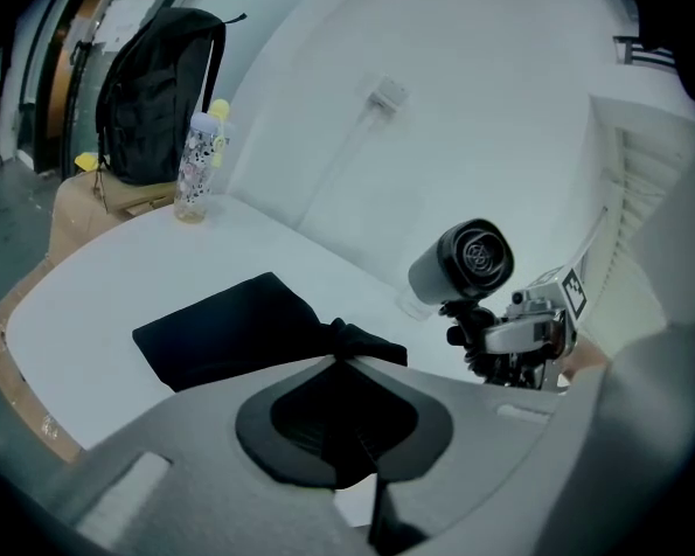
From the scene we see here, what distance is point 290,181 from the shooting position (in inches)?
18.91

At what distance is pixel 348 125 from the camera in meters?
0.403

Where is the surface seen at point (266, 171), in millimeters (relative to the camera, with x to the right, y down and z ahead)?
(-242, -322, 449)

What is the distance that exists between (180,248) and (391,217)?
1.922 ft

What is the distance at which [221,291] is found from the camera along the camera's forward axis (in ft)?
0.748

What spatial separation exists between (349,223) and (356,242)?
0.247 ft

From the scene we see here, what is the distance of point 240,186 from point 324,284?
16.26 inches

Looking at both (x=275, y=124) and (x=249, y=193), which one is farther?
(x=249, y=193)

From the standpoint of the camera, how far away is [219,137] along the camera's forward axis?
197 millimetres

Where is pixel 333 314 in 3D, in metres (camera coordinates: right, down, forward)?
(-0.029, 0.078, 0.366)

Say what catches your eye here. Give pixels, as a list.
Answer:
- dryer [463,263]
- bag [358,338]

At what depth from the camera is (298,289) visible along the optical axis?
0.357m

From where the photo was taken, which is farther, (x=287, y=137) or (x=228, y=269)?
(x=287, y=137)

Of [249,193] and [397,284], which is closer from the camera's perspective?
[249,193]

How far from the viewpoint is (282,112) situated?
0.354 meters

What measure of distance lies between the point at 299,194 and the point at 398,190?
321mm

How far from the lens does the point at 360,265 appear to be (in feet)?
2.238

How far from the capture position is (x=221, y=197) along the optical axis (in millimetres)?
419
